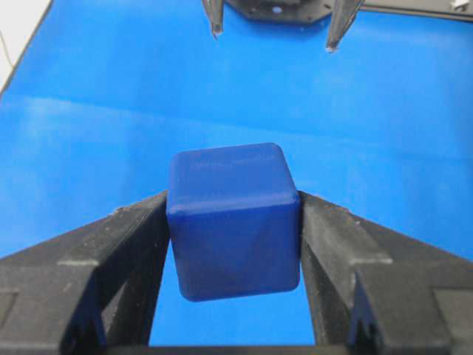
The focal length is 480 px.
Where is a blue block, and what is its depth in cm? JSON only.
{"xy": [233, 222], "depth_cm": 13.2}
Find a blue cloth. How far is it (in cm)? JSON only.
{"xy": [88, 133], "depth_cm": 51.5}
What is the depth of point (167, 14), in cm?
63.9
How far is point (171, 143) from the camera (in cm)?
51.8
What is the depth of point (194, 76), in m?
0.579
